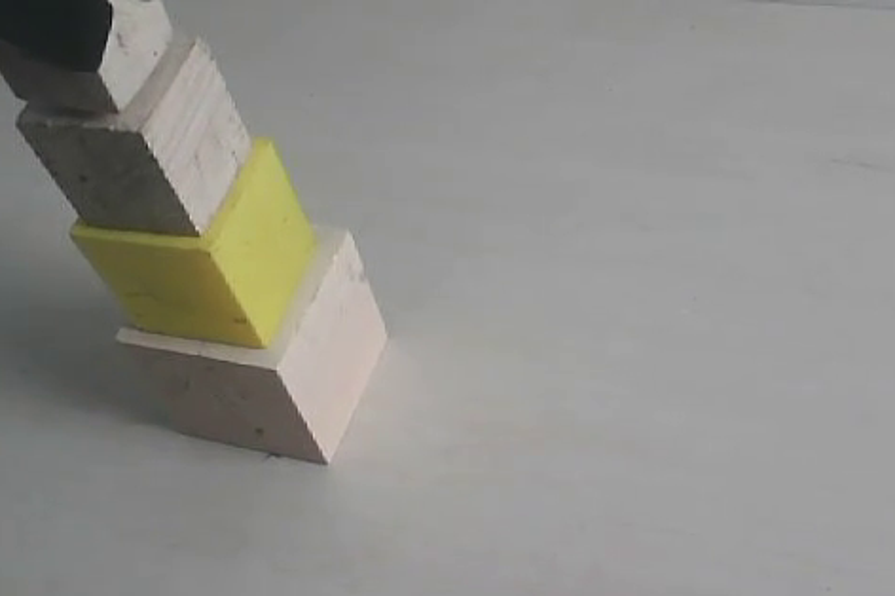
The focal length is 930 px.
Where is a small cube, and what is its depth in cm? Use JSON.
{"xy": [283, 399], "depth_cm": 40.5}
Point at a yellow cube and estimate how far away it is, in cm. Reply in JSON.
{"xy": [220, 285], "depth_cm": 35.7}
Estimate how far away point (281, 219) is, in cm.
38.6
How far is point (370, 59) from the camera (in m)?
0.626
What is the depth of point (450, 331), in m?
0.489
